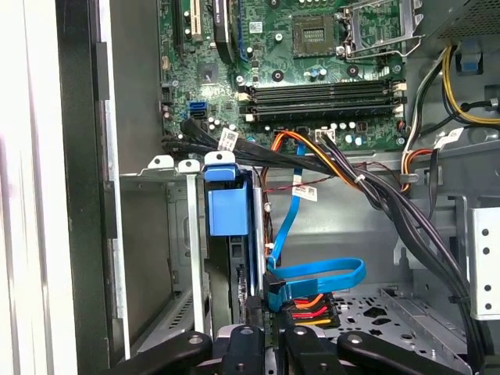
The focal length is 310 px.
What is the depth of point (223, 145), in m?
0.254
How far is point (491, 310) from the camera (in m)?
0.167
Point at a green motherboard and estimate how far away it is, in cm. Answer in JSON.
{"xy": [289, 62], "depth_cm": 31.7}
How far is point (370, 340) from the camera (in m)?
0.106
